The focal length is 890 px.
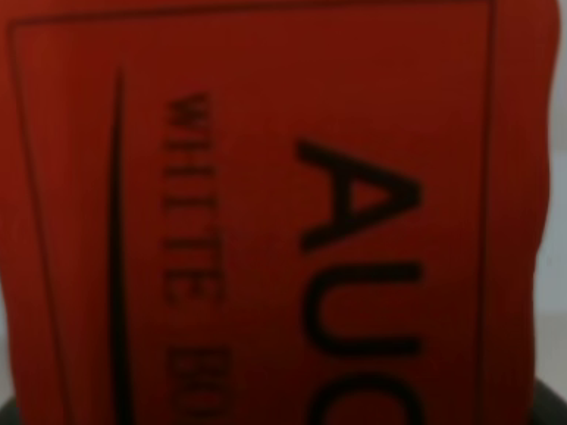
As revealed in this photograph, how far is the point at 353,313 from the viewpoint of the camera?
94mm

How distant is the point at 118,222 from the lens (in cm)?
9.0

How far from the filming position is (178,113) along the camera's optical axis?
3.43 inches

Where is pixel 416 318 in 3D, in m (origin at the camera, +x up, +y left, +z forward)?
(-0.011, -0.014, 0.094)

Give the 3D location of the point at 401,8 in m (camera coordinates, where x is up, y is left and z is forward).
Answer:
(0.019, -0.011, 0.085)

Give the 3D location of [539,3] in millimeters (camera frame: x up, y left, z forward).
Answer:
(20, -24, 86)

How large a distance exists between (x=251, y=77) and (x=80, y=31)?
1.7cm

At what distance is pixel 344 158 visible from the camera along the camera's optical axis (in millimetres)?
89

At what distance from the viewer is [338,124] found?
0.088m

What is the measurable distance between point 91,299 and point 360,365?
29 millimetres

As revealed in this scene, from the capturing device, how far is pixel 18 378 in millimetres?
96

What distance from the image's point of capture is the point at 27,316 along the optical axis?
0.307ft

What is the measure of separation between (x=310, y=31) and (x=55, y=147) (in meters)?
0.027

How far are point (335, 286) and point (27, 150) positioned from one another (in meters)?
0.034

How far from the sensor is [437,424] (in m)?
0.098

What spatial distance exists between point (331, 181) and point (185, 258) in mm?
17

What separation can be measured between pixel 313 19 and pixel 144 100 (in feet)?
0.059

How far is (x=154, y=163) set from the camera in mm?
88
